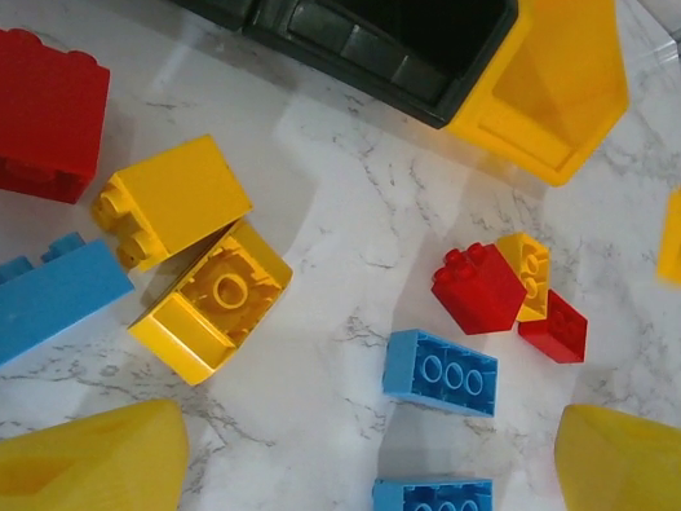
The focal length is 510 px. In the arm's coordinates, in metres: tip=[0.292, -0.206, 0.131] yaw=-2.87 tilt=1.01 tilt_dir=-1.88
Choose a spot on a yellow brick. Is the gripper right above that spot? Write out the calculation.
Yellow brick: pixel (175, 198)
Going straight down, the gripper lands at: (156, 415)
Gap right in the image ≈ -0.013 m (measured parallel to the ground, though from here the point appears right of the landing spot)
Gap up in the image ≈ 0.071 m
Image right, in the arm's axes = (cos(yaw), sin(yaw)) = (cos(-2.87), sin(-2.87)) = (-0.963, -0.268)
Image up, in the arm's axes = (-sin(yaw), cos(yaw)) = (0.268, -0.963)
Move = gap right × image right + gap up × image up = -0.013 × (-0.963, -0.268) + 0.071 × (0.268, -0.963) = (0.032, -0.065) m
Target = tip + move = (0.292, -0.206) + (0.032, -0.065) = (0.324, -0.271) m
Length of the move = √(0.032² + (-0.065)²) = 0.072 m
Lined up (within 0.02 m)? 0.072 ≥ 0.02, so no
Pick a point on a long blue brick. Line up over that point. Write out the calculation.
Long blue brick: pixel (30, 304)
Going straight down, the gripper lands at: (156, 415)
Gap right in the image ≈ -0.049 m
Gap up in the image ≈ 0.029 m
Image right, in the arm's axes = (cos(yaw), sin(yaw)) = (cos(-2.87), sin(-2.87)) = (-0.963, -0.268)
Image up, in the arm's axes = (-sin(yaw), cos(yaw)) = (0.268, -0.963)
Move = gap right × image right + gap up × image up = -0.049 × (-0.963, -0.268) + 0.029 × (0.268, -0.963) = (0.055, -0.015) m
Target = tip + move = (0.292, -0.206) + (0.055, -0.015) = (0.347, -0.221) m
Length of the move = √(0.055² + (-0.015)²) = 0.057 m
Lined up before the move (within 0.02 m)? 0.057 ≥ 0.02, so no
